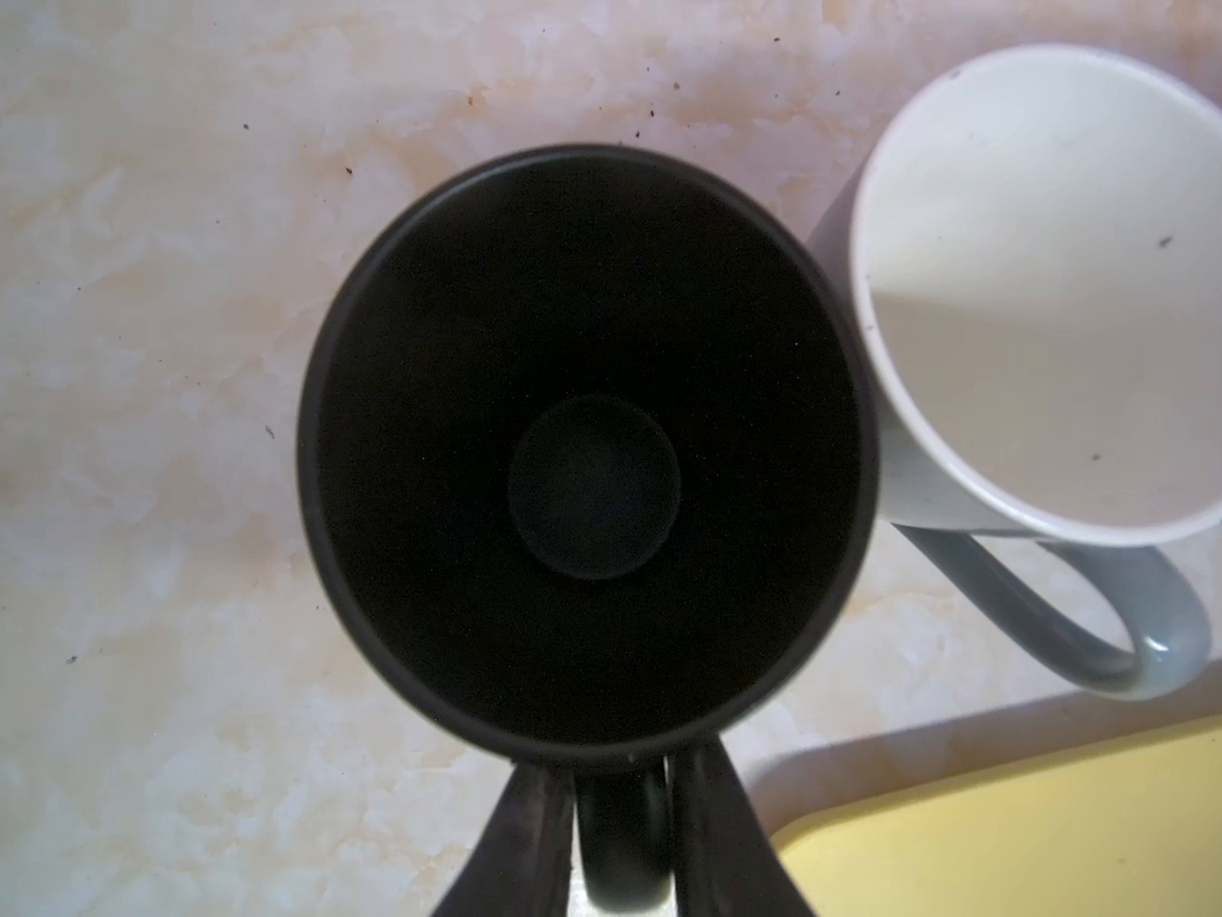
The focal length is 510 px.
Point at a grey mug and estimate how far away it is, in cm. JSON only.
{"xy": [1080, 292], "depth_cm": 11.4}
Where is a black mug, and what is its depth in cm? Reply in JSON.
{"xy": [591, 446], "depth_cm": 16.0}
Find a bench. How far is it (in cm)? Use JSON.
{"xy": [75, 398], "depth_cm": 17.0}
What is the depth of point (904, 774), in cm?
16.8
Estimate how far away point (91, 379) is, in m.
0.171
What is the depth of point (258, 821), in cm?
15.8
